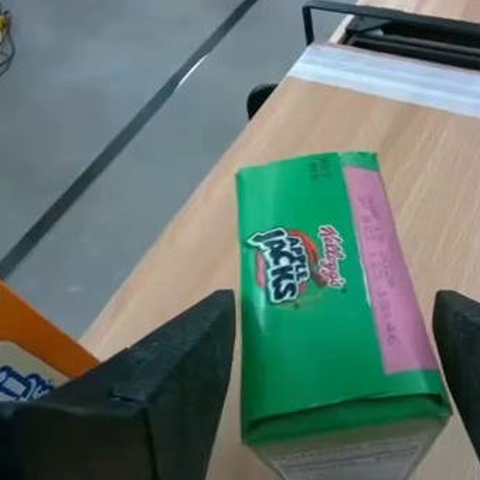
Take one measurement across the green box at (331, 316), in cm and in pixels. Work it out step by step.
True span ≈ 3.9 cm
Endpoints: (240, 318), (420, 315)
Apparent span = √((420 − 240)² + (318 − 315)²) = 180 px
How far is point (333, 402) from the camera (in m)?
0.087
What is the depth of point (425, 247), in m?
0.247
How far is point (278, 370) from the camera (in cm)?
9.2
